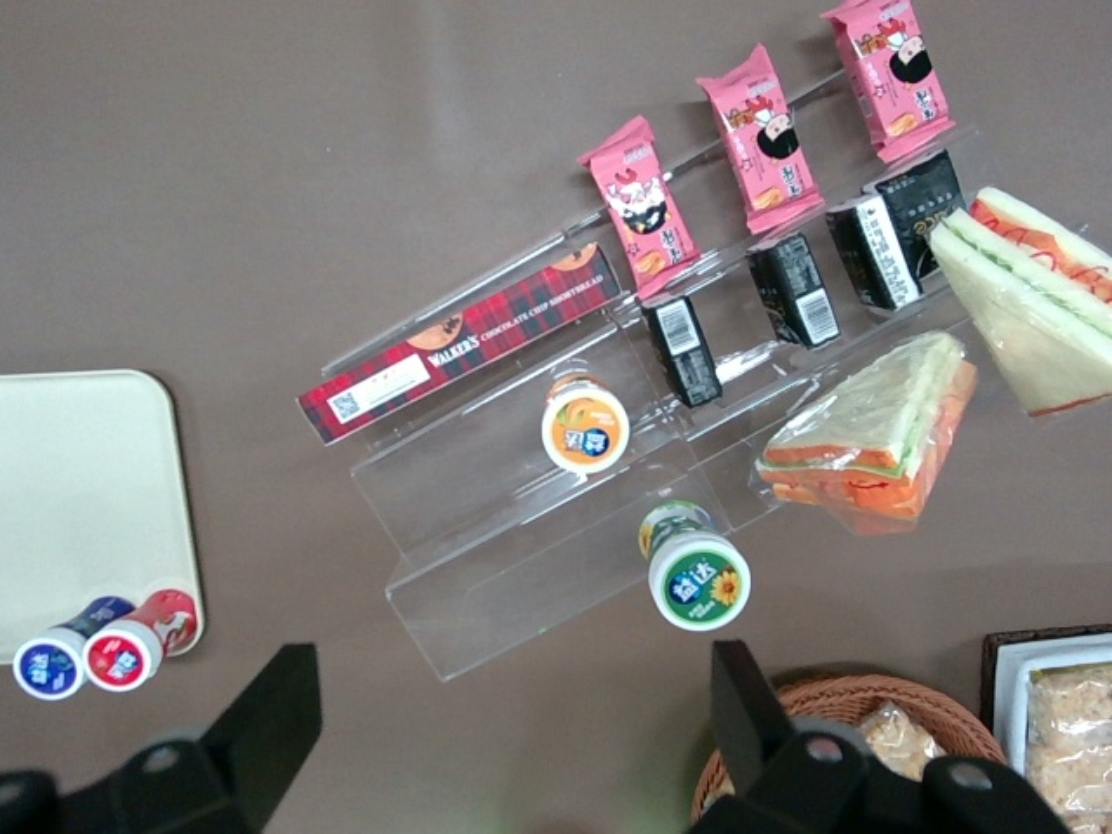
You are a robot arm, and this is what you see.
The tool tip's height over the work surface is 44cm.
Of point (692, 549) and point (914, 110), point (692, 549) is higher.
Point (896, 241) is 14cm above the work surface.
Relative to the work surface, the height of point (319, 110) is 0cm.
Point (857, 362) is 14cm above the work surface.
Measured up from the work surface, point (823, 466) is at 22cm.
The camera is 58cm above the work surface.
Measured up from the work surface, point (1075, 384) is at 22cm.
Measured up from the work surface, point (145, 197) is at 0cm.
